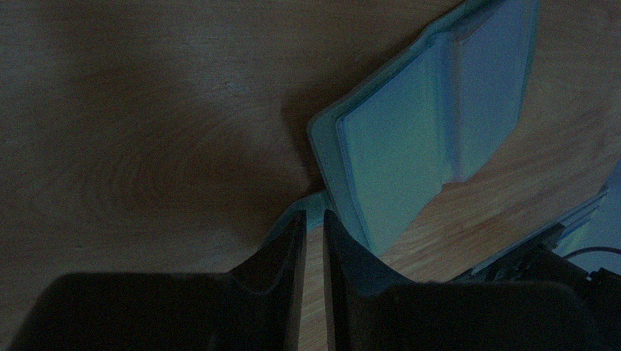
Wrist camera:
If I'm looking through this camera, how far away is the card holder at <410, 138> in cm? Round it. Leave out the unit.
15
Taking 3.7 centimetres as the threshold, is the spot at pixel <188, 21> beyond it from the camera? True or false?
True
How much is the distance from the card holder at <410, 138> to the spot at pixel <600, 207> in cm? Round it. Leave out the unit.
68
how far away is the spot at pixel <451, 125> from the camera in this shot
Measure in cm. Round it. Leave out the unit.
16
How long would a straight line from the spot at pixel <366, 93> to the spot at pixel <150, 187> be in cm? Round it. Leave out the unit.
9
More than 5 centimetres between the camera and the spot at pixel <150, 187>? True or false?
True
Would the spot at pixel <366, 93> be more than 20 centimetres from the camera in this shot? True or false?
False
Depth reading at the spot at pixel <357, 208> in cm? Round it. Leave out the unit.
15
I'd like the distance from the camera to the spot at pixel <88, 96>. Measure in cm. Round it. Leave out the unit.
8
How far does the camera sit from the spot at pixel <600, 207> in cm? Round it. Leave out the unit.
60
